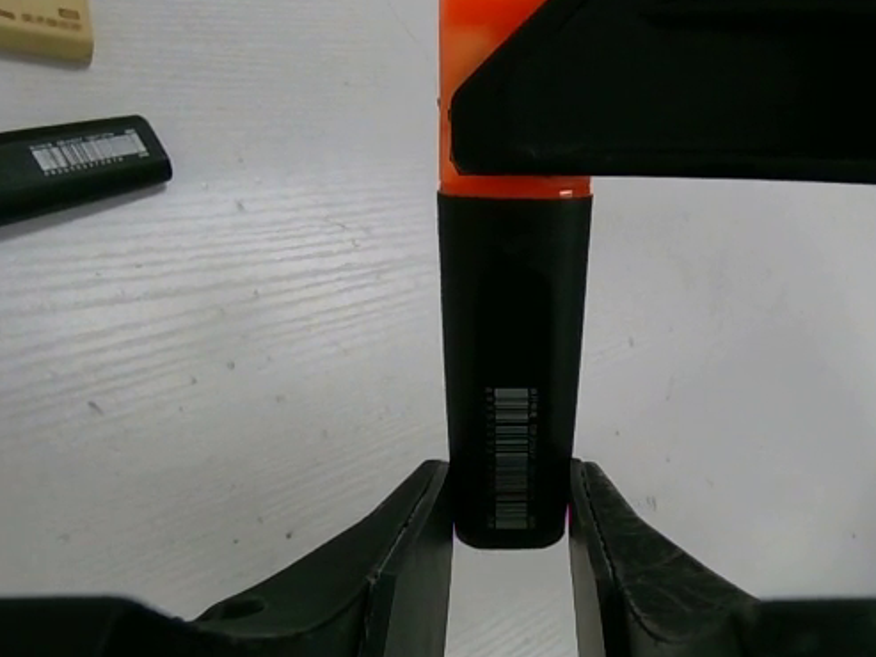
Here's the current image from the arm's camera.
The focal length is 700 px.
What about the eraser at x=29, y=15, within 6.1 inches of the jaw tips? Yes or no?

no

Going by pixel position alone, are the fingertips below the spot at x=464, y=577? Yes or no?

no

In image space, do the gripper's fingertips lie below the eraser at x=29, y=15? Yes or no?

yes

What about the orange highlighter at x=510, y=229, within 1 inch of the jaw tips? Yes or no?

no

